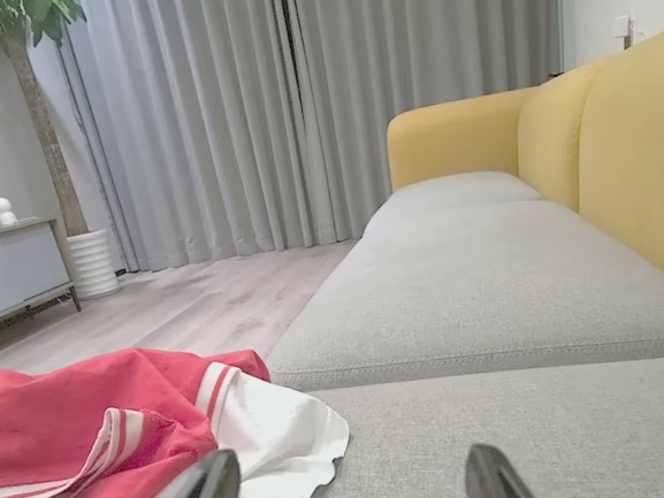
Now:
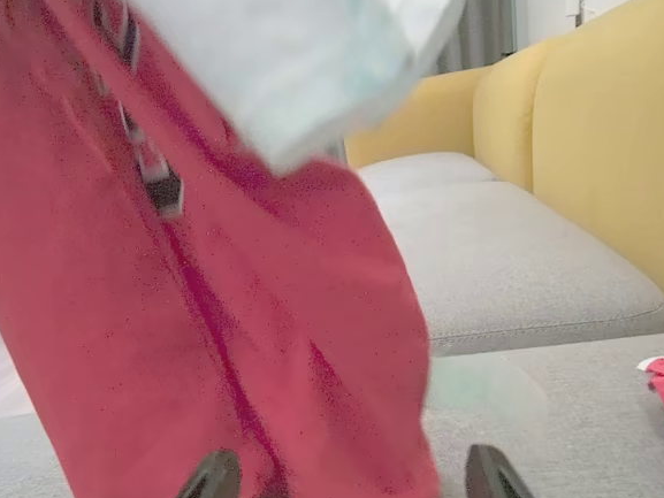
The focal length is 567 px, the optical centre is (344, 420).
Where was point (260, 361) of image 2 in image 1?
moved
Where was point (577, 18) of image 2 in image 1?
[625, 40]
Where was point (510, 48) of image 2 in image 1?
[557, 70]
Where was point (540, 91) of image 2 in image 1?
[587, 112]
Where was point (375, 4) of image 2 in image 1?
moved
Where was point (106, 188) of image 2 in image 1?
moved
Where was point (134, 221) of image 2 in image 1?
moved
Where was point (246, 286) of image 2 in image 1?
moved
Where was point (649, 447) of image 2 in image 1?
out of view
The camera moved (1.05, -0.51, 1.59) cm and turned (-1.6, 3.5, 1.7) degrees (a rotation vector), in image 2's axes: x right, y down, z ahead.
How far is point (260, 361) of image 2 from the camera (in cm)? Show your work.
Match in image 1: it moved, so can't triangulate
Depth ≈ 23.6 cm
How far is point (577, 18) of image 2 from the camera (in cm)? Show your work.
Match in image 1: (625, 40)
Lens distortion: too large to triangulate
Depth ≈ 196.1 cm
